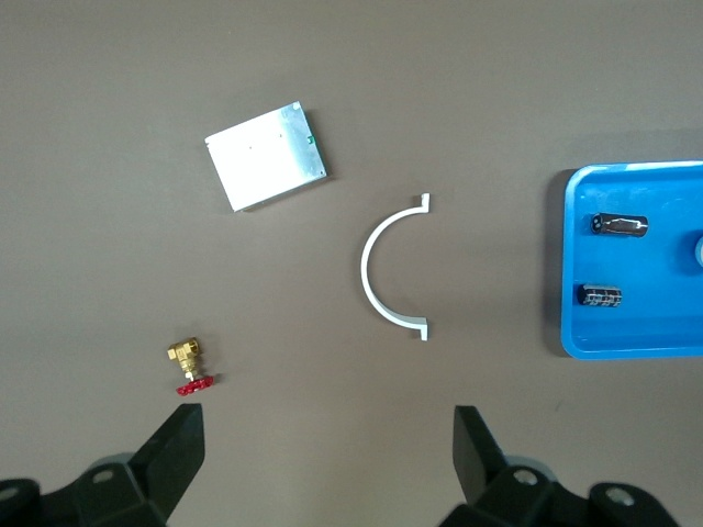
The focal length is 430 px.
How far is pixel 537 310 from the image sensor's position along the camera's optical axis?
604mm

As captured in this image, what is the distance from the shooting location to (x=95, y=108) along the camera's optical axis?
1.873 ft

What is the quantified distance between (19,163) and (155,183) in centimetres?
19.0

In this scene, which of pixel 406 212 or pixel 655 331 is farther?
pixel 655 331

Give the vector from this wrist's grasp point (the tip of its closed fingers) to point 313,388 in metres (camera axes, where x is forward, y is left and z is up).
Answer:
(0.460, 0.050, -0.114)

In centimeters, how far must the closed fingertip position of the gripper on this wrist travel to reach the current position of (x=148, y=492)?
6.8

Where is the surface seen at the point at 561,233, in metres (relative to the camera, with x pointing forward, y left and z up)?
(0.588, -0.287, 0.048)

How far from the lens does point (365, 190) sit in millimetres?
583

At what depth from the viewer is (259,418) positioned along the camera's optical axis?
63.2 centimetres

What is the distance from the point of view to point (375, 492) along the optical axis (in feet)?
2.12

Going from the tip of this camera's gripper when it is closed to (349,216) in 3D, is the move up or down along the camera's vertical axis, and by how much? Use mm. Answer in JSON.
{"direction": "up", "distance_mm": 133}

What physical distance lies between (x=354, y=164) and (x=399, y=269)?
15.8 cm

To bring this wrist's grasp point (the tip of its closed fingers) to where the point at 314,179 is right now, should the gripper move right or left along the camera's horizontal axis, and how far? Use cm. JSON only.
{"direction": "left", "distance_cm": 4.1}

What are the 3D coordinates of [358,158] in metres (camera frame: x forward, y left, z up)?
(0.577, -0.005, 0.148)

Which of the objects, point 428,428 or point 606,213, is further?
point 428,428

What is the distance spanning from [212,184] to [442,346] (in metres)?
0.39

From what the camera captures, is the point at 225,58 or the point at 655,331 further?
the point at 655,331

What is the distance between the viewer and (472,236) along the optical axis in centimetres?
59.0

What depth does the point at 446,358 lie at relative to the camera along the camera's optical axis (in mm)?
615

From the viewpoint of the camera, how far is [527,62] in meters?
0.56

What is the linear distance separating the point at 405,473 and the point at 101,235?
0.56 metres

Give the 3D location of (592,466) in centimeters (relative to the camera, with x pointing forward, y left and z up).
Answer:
(63.6, -35.8, -29.9)

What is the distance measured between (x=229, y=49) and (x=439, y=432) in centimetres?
61.2

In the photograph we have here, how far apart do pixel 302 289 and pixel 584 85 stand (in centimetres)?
46.9

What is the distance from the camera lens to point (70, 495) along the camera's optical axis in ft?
0.33
